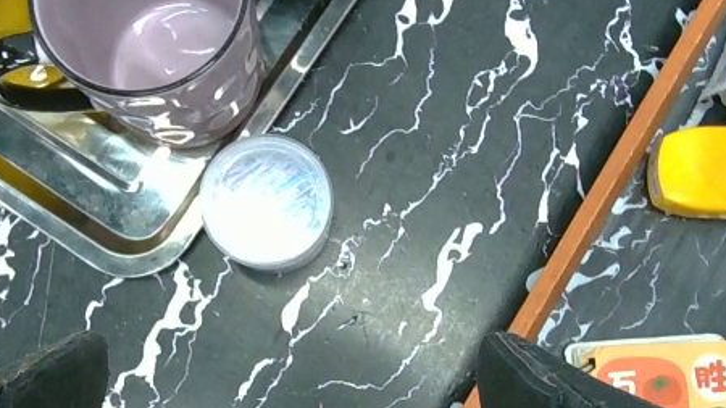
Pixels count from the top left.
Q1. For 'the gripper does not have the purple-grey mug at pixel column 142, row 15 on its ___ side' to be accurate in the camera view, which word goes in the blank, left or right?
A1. right

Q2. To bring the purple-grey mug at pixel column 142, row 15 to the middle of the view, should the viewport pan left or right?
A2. left

